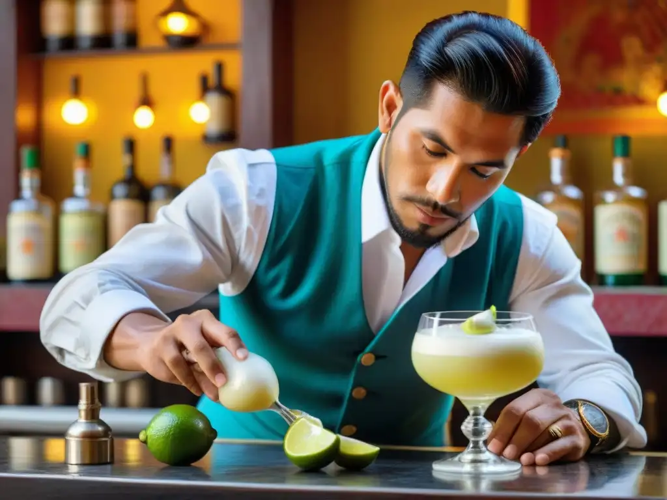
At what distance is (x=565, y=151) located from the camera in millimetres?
3072

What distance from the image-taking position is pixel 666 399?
3.28 meters

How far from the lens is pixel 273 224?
1.81 metres

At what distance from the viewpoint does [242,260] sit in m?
1.83

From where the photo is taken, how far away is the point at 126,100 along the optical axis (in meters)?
3.66

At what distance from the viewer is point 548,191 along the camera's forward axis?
124 inches

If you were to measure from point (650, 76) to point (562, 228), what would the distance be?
671mm

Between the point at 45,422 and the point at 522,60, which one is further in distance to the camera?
the point at 45,422

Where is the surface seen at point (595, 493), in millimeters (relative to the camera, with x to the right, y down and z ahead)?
(312, 290, 1107)

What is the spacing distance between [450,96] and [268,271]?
533 mm

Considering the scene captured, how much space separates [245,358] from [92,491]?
0.83 feet

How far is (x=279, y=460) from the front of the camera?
1344mm

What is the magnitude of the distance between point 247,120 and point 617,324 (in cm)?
142

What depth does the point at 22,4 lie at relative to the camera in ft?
11.7

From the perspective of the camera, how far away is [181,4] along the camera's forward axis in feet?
11.2

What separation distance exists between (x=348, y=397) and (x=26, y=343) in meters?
2.25

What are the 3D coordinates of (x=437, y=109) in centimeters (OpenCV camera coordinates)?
(17, -23, 154)

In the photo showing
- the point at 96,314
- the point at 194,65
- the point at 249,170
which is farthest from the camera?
the point at 194,65

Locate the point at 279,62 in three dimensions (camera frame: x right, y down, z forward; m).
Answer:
(-0.19, -0.67, 3.30)

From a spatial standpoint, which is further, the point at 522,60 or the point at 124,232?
the point at 124,232

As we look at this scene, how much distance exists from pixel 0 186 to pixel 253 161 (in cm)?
200

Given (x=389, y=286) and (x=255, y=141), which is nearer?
(x=389, y=286)

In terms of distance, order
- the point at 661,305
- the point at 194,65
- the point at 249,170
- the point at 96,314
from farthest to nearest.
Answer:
the point at 194,65, the point at 661,305, the point at 249,170, the point at 96,314
